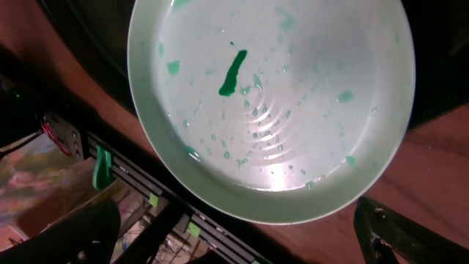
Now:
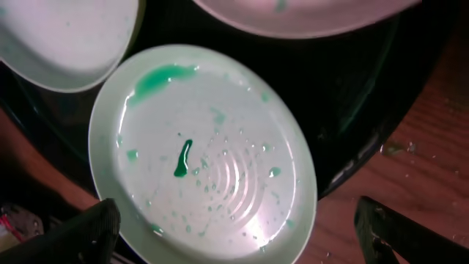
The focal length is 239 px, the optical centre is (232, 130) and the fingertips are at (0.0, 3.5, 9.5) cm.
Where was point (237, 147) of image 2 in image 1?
[303, 62]
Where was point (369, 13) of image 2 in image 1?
out of view
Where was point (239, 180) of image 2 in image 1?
[297, 103]
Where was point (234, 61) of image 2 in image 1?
out of view
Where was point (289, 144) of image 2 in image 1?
[377, 61]
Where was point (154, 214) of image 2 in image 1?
[191, 136]
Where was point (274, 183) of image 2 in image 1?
[341, 111]
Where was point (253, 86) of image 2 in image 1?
out of view
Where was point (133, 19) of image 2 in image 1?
out of view
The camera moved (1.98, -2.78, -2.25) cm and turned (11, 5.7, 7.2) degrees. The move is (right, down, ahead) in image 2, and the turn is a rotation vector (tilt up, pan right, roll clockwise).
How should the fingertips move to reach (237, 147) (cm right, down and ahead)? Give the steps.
Match in image 1: (303, 62)
Lens distortion: small
With the camera's turn undone = (303, 62) rotated by (-11, -5.7, -7.2) degrees = (270, 104)
Parallax in y = 104 - 147 = -43 px
Pixels from centre = 104 - 130 = -26 px
Depth = (focal length * move down - pixels from centre * move ahead) / parallax = (239 * (-2.78) - (-26) * (-2.25)) / (-43) = (-664.42 - 58.5) / (-43) = -722.92 / (-43) = 16.8 cm
Right of the camera = (x - centre x) * depth / focal length = (237 - 232) * 16.8 / 239 = 0.4 cm
Down from the camera = (y - centre y) * depth / focal length = (147 - 130) * 16.8 / 239 = 1.2 cm
Offset = (right, down, depth) - fingertips = (0.4, 1.2, 16.8) - (0.0, 3.5, 9.5) = (0.4, -2.3, 7.3) cm
Is that point where the fingertips would close? no
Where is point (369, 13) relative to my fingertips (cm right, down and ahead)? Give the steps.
Match in image 1: out of view, so can't triangulate
Depth ~ 10.3 cm
Right of the camera = (x - centre x) * depth / focal length = (369 - 232) * 10.3 / 239 = 5.9 cm
Down from the camera = (y - centre y) * depth / focal length = (13 - 130) * 10.3 / 239 = -5.0 cm
Offset = (right, down, depth) - fingertips = (5.9, -5.0, 10.3) - (0.0, 3.5, 9.5) = (5.9, -8.5, 0.8) cm
Is that point where the fingertips would close? no
